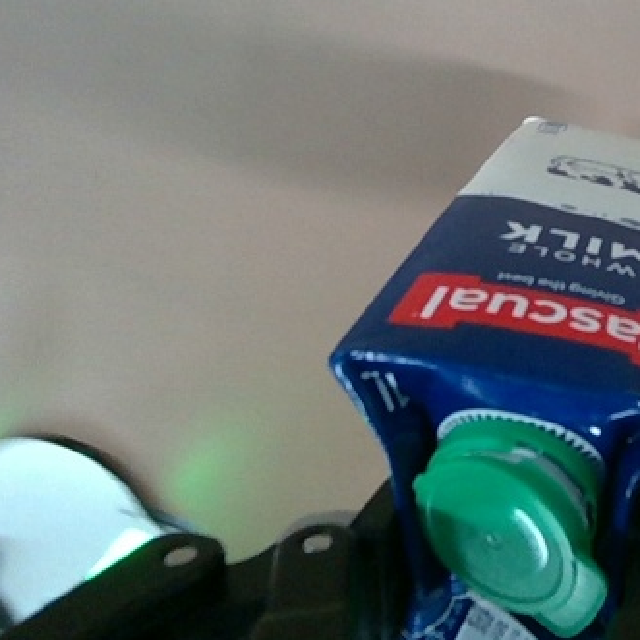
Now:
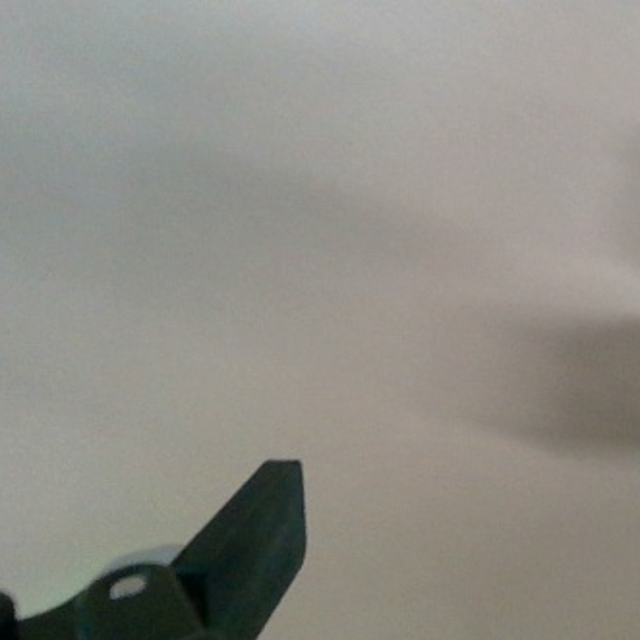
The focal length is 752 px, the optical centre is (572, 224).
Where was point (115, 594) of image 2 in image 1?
on the gripper
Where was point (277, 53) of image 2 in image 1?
out of view
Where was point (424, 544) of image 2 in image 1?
hidden
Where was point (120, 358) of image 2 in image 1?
[255, 213]
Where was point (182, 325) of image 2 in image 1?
[314, 179]
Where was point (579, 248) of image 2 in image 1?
out of view
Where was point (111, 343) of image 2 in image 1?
[244, 198]
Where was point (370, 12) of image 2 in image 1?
out of view
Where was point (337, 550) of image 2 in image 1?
hidden
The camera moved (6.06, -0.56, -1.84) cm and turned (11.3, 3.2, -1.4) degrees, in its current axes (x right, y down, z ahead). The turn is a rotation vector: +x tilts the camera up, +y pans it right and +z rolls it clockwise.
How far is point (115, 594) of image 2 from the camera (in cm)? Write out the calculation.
Match in image 1: it moves with the camera, so can't triangulate
Depth ≈ 10.2 cm
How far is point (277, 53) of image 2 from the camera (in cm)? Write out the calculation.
Match in image 1: out of view, so can't triangulate
Depth ≈ 43.6 cm
